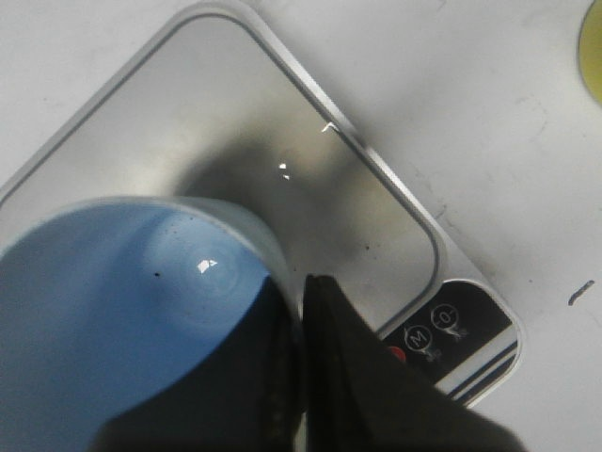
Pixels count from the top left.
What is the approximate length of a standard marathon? About 42.2 kilometres
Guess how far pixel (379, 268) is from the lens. 176 millimeters
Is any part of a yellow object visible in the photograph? Yes
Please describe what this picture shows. A light blue, round, open container is seen from above over a shiny metal platform with a black button panel, resting on a pale surface, with part of a yellow object at the upper right and blurred dark gripper fingers at the bottom.
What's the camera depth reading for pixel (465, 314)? 191 millimeters
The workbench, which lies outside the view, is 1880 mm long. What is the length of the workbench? 1880 mm
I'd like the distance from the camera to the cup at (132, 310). 165 millimeters
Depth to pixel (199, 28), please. 167 millimeters
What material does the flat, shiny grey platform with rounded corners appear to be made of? Metal
